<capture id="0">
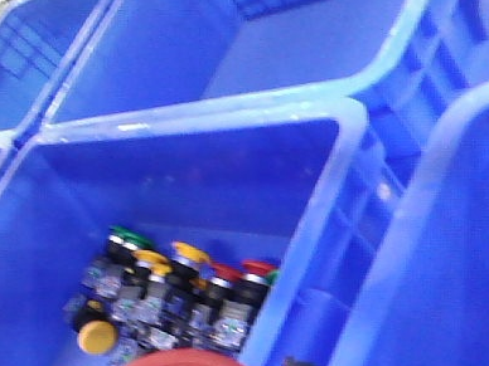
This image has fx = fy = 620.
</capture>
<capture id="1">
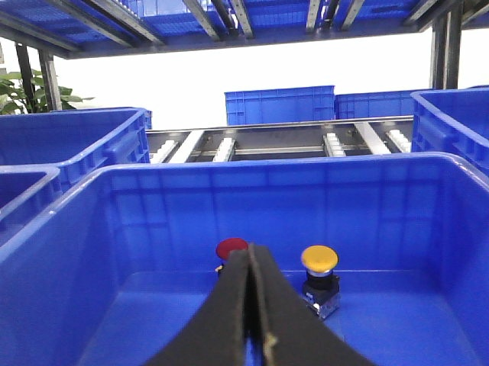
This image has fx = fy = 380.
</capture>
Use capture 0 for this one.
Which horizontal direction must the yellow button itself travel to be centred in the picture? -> right
